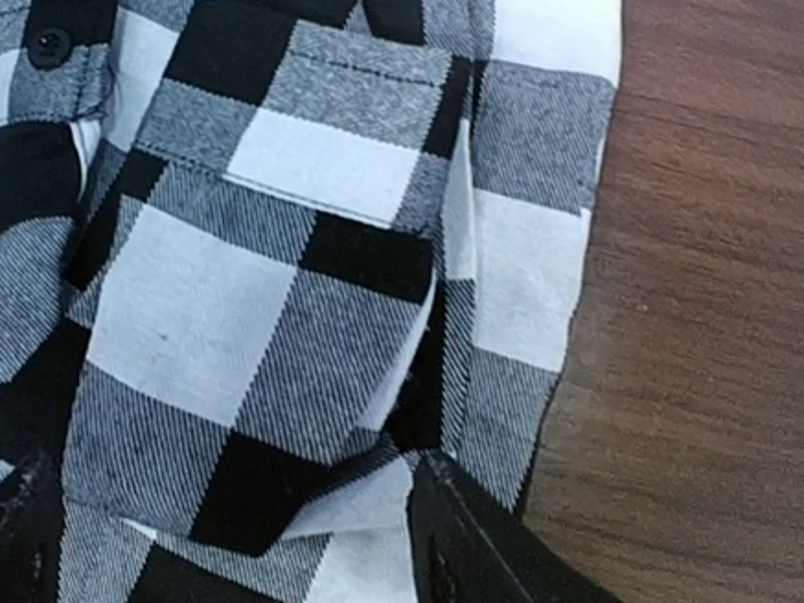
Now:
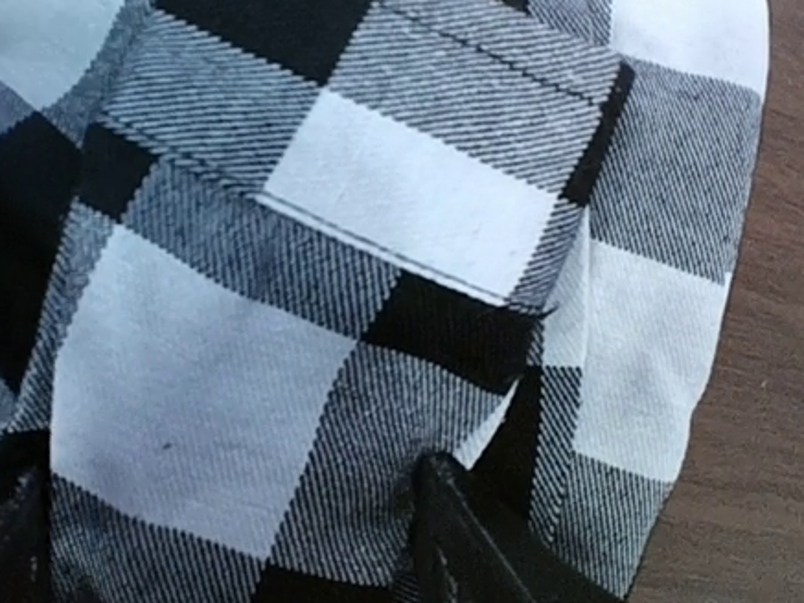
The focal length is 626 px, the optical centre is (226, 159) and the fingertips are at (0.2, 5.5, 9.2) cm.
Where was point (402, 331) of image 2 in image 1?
[325, 256]
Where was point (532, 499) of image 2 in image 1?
[443, 381]
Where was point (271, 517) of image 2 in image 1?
[236, 396]
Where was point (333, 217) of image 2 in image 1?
[270, 182]
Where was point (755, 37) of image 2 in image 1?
[607, 40]
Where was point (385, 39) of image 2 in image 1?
[295, 72]
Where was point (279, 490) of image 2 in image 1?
[242, 376]
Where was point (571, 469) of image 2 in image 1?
[471, 357]
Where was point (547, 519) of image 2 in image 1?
[456, 397]
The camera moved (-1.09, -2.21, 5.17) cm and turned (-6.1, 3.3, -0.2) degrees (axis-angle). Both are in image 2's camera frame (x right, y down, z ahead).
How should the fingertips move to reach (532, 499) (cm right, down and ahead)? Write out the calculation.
Match in image 1: (443, 381)
Lens distortion: too large to triangulate
Depth ≈ 8.7 cm
Right of the camera ≈ 5.2 cm
Down from the camera ≈ 5.8 cm
Offset = (right, down, depth) − fingertips = (5.2, 5.8, 8.7) − (0.2, 5.5, 9.2) = (5.0, 0.3, -0.5) cm
Between the fingers? no
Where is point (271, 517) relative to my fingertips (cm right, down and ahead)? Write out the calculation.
Match in image 1: (236, 396)
Lens distortion: too large to triangulate
Depth ≈ 8.3 cm
Right of the camera ≈ 0.7 cm
Down from the camera ≈ 5.3 cm
Offset = (right, down, depth) − fingertips = (0.7, 5.3, 8.3) − (0.2, 5.5, 9.2) = (0.5, -0.2, -0.9) cm
Between the fingers? yes
